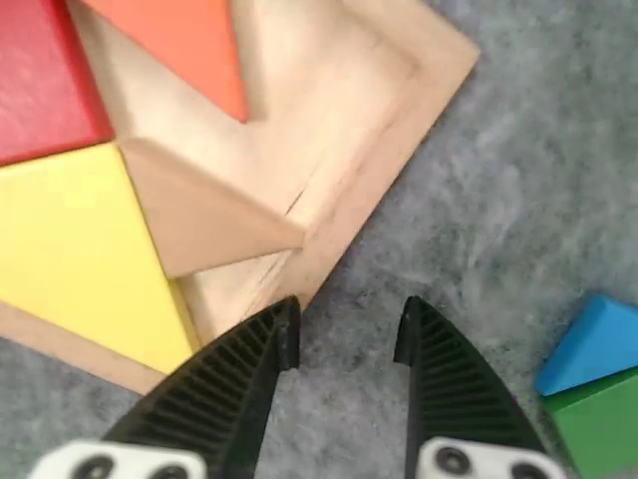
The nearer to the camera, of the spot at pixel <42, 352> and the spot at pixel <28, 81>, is the spot at pixel <28, 81>.
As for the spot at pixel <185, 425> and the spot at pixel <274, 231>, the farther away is the spot at pixel <274, 231>.
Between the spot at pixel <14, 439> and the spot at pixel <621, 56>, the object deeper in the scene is the spot at pixel <14, 439>.
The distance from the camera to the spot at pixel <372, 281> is 12.9 centimeters.
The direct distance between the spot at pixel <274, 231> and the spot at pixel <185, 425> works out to 5.1 centimeters.
